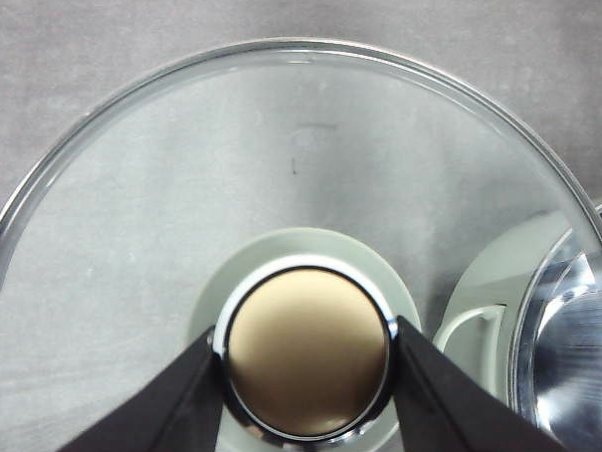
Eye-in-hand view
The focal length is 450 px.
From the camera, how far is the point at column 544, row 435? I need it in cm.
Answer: Close to 7 centimeters.
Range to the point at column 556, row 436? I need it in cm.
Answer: Estimated at 26 centimeters.
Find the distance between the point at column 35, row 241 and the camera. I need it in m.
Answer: I'd say 0.39 meters.
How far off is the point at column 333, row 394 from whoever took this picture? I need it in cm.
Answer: 10 centimeters, roughly.
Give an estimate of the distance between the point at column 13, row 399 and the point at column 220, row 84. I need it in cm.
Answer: ~32 centimeters
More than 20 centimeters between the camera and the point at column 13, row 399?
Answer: Yep.
